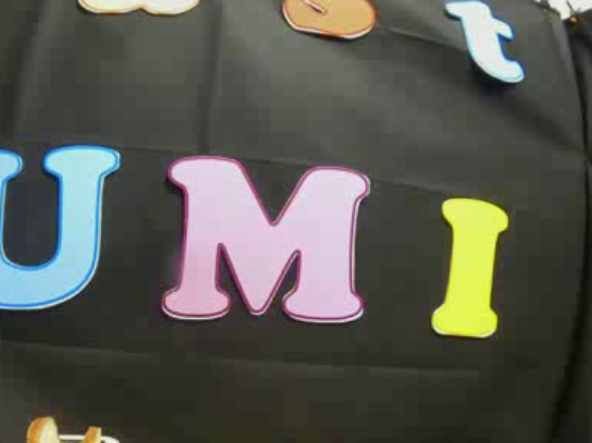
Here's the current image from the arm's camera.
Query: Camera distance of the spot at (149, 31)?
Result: 869 millimeters
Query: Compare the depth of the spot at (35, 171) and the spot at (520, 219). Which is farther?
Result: the spot at (520, 219)
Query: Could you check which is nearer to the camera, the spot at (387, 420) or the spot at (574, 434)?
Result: the spot at (387, 420)
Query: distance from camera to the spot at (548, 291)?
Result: 1043 millimeters
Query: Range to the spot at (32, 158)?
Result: 761 millimeters
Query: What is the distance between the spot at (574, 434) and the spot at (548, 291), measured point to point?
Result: 416 millimeters
